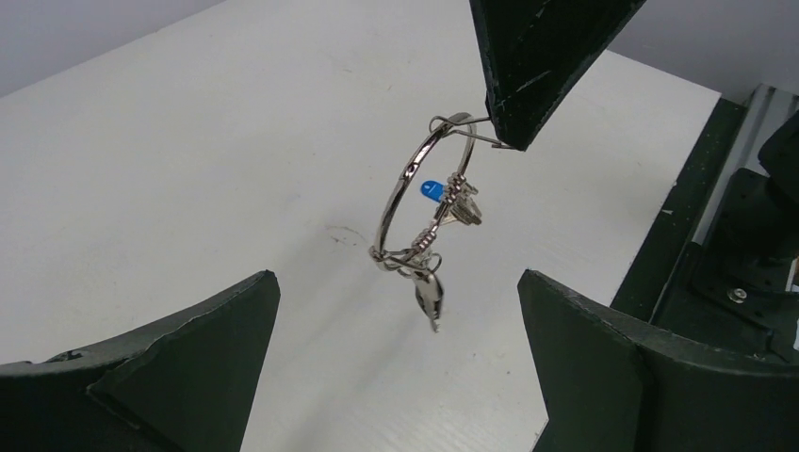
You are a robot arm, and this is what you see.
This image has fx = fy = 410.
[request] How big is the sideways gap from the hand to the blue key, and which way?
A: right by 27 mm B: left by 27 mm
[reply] A
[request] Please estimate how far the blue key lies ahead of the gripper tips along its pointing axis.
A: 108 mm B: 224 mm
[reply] B
